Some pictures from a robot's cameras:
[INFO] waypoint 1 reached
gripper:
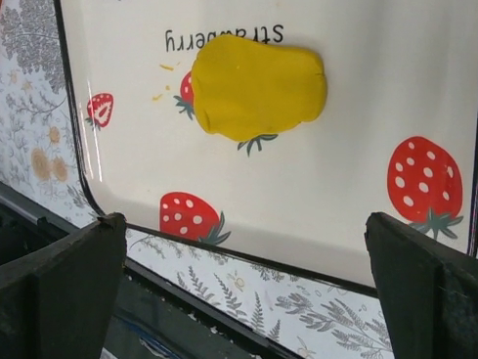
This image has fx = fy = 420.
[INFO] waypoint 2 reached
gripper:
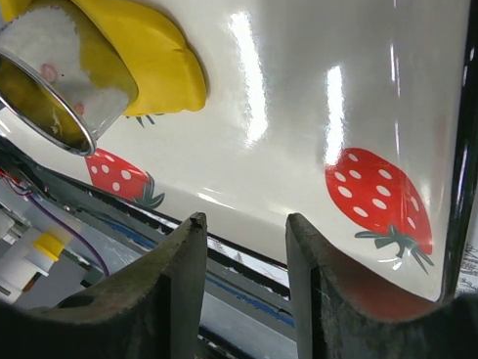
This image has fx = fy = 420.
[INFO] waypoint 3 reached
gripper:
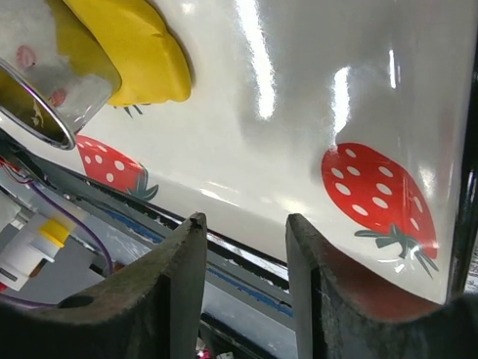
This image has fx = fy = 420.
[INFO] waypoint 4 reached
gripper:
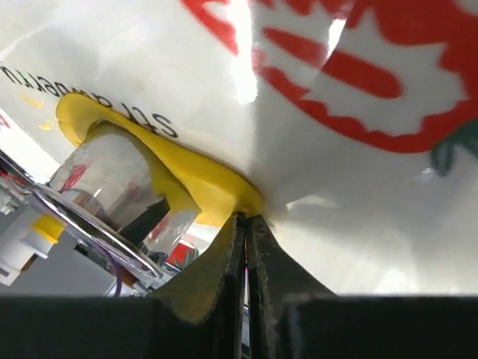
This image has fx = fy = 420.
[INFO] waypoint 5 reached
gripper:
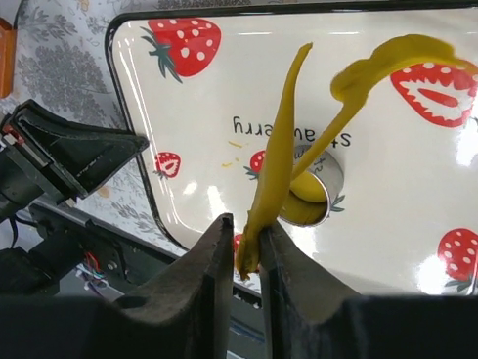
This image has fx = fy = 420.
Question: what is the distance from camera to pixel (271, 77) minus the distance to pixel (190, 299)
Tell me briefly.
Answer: The gap is 0.259 meters.

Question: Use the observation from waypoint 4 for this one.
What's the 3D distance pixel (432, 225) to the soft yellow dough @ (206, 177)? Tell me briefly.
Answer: Close to 0.070 meters.

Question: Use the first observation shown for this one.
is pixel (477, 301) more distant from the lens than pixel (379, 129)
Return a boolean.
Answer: false

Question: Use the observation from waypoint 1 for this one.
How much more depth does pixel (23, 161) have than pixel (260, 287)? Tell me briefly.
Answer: Approximately 0.185 meters.

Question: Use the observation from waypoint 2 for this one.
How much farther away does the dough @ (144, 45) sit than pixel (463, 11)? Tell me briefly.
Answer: Looks like 0.062 meters.

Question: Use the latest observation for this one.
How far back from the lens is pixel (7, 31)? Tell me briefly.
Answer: Pixel (7, 31) sits about 0.471 meters away.

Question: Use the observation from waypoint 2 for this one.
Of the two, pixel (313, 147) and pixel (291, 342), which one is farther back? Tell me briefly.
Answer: That would be pixel (291, 342).

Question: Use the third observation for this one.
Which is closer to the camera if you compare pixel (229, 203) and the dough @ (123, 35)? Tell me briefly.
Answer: The dough @ (123, 35), it seems.

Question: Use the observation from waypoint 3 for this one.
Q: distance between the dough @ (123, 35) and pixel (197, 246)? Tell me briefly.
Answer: Around 0.076 meters.

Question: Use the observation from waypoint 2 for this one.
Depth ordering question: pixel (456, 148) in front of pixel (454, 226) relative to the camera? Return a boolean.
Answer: true

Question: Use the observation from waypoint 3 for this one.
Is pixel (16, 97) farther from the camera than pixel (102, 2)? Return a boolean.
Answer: true

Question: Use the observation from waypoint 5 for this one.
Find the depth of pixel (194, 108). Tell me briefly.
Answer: It's 0.391 meters away.

